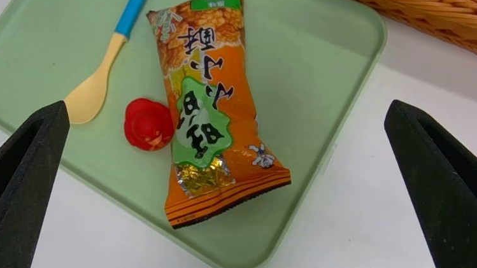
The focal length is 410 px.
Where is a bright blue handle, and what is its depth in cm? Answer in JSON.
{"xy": [137, 0], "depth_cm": 42.6}
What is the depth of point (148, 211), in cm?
37.1
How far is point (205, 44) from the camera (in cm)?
34.7
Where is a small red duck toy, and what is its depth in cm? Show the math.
Position in the image: (148, 121)
Endpoints: (149, 99), (149, 150)
Span in pixels = 150 - 99 = 51 px
Actual span ≈ 4.7 cm
Distance = focal length × actual span / span in pixels = 410 × 4.7 / 51 = 37.8 cm
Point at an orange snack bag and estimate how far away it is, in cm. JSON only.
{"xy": [227, 169], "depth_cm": 31.8}
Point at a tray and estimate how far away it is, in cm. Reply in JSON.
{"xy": [315, 34], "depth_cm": 38.8}
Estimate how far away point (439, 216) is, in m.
0.09
